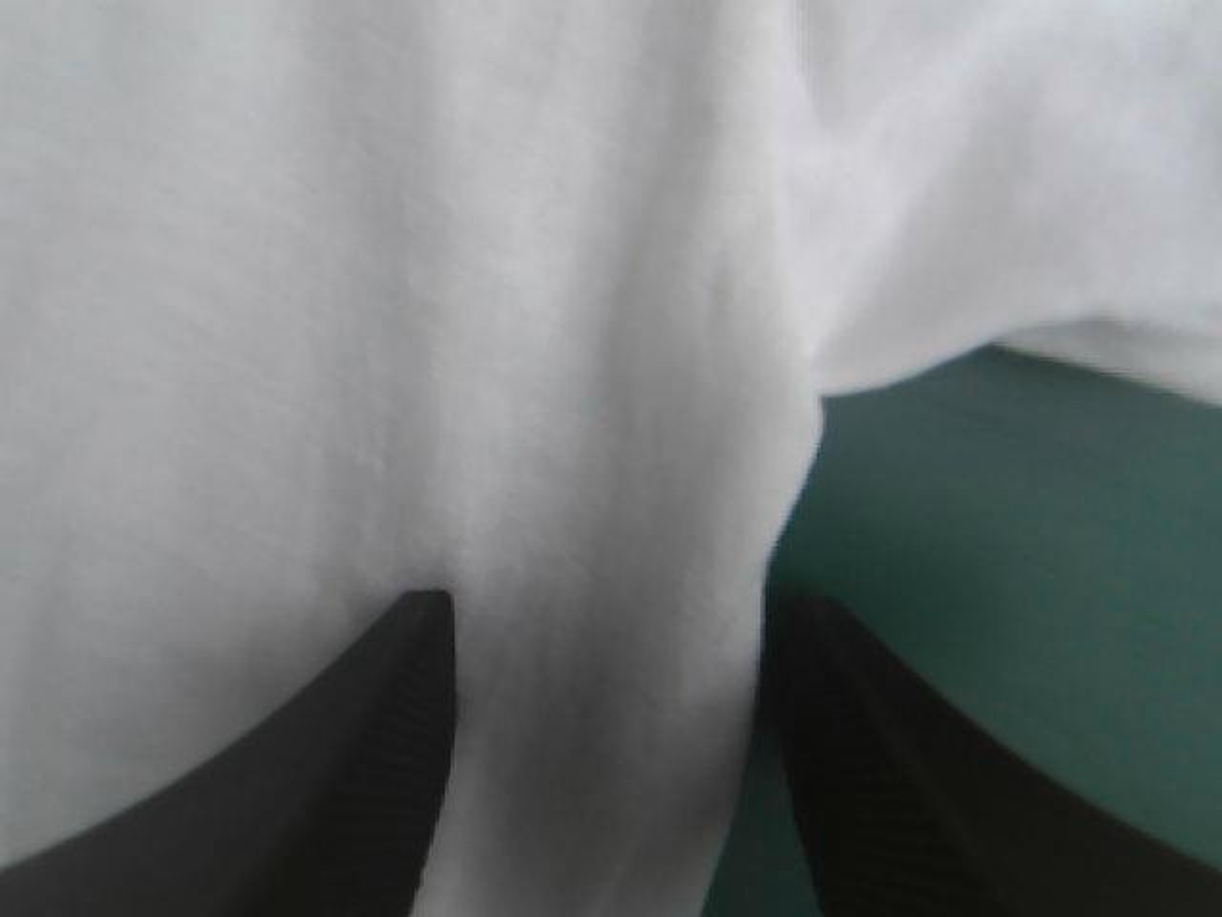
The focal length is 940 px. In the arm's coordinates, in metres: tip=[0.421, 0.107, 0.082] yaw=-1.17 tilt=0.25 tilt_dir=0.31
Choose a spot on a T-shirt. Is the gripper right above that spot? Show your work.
T-shirt: pixel (384, 287)
Going straight down, the gripper lands at: (619, 655)
Gap right in the picture ~ -0.030 m
Gap up in the picture ~ 0.047 m
Picture right, in the arm's axes = (cos(yaw), sin(yaw)) = (cos(-1.17), sin(-1.17)) = (0.390, -0.921)
Picture up, in the arm's axes = (-sin(yaw), cos(yaw)) = (0.921, 0.390)
Move = gap right * picture right + gap up * picture up = -0.030 * (0.390, -0.921) + 0.047 * (0.921, 0.390) = (0.032, 0.046) m
New position = tip + move = (0.421, 0.107) + (0.032, 0.046) = (0.453, 0.153) m
Length of the move = sqrt(0.032**2 + 0.046**2) = 0.056 m
Lined up (within 0.02 m)? 0.056 >= 0.02, so no
